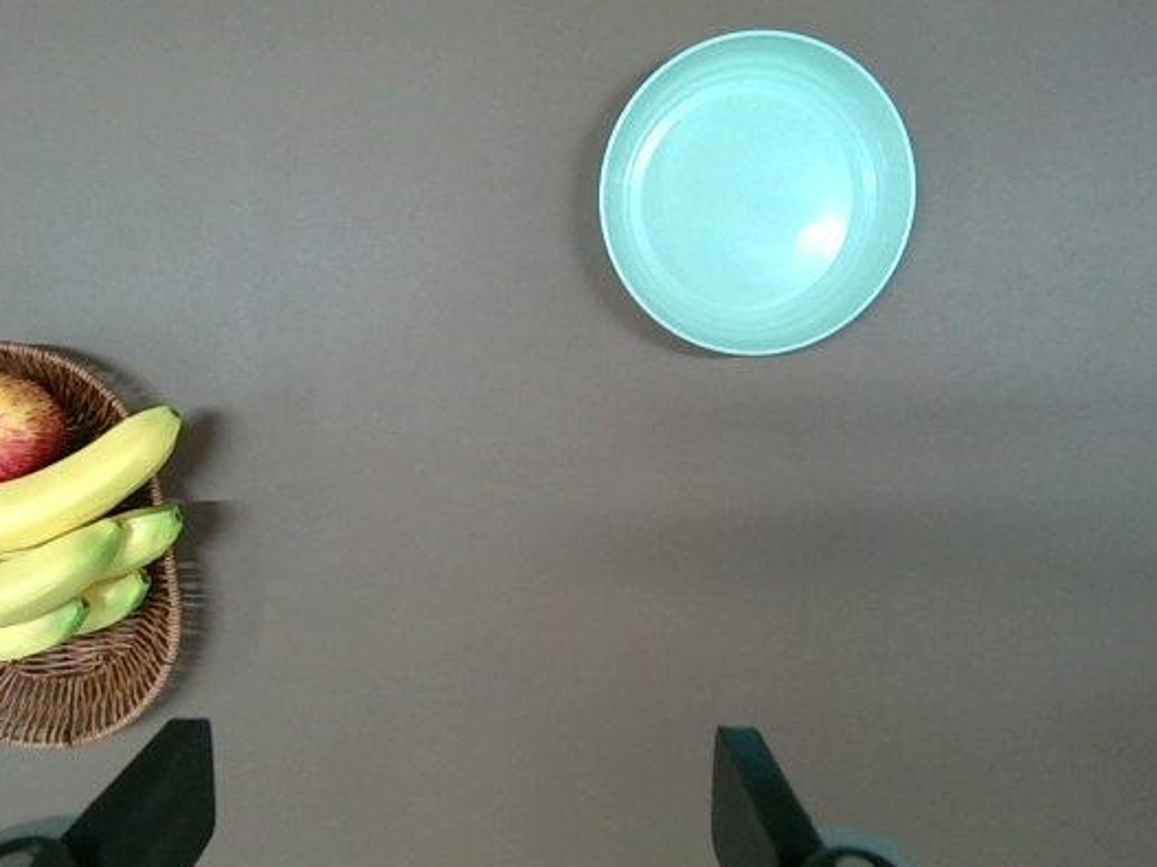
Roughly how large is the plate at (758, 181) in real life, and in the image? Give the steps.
Actual size ≈ 19.8 cm
Opposite edges: (757, 31), (757, 354)
Apparent size = 354 − 31 = 323 px
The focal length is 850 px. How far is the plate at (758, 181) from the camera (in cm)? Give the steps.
Depth = focal length × actual size ÷ apparent size = 850 × 19.8 ÷ 323 = 52.1 cm
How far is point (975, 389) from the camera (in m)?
0.570
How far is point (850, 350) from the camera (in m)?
0.568
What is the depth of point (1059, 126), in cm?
54.7
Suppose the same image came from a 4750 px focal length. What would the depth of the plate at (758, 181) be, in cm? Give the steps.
Depth = focal length × actual size ÷ apparent size = 4750 × 19.8 ÷ 323 = 291.2 cm
